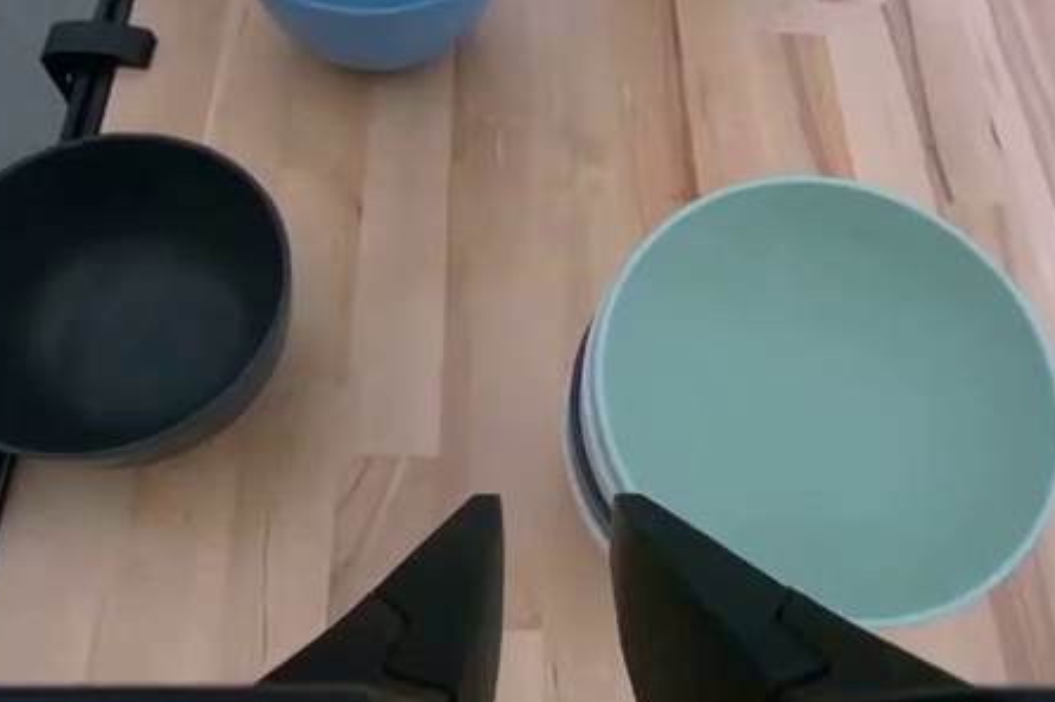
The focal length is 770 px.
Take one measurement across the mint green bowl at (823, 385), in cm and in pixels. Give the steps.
Actual span ≈ 14.7 cm
Opposite edges: (627, 266), (1048, 508)
Apparent span = √((1048 − 627)² + (508 − 266)²) = 486 px
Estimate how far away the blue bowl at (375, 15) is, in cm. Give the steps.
Actual span ≈ 10.7 cm
Opposite edges: (271, 15), (477, 15)
Apparent span = 477 − 271 = 206 px
Depth = focal length × actual span ÷ apparent span = 770 × 10.7 ÷ 206 = 40.0 cm
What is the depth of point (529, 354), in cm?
37.9
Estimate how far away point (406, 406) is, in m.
0.365
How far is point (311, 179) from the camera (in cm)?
41.5
